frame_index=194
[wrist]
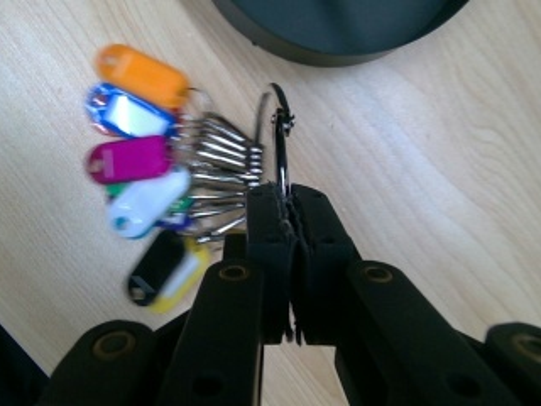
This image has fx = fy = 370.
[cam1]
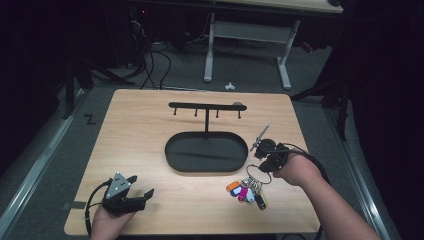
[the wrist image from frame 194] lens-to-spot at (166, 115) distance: 18.6 centimeters
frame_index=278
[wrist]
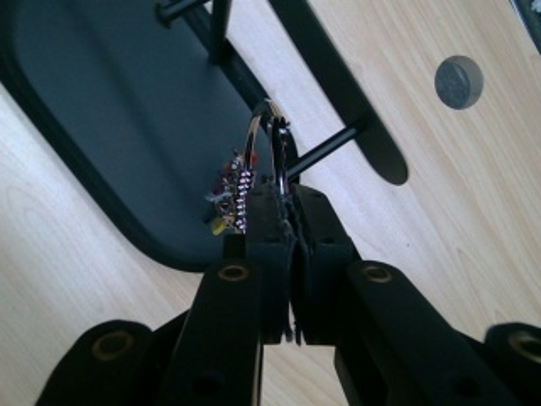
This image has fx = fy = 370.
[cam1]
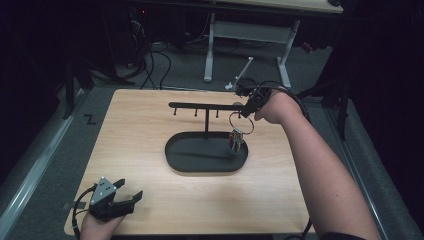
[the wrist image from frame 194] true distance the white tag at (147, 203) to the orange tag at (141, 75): 6.5 centimeters
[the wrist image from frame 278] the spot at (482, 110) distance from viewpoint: 35.9 centimeters
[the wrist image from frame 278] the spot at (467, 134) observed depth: 35.7 centimeters
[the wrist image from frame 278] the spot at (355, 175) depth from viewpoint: 34.0 centimeters
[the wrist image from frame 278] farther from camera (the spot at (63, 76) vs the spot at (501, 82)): The spot at (501, 82)
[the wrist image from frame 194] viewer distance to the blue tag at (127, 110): 18.6 centimeters
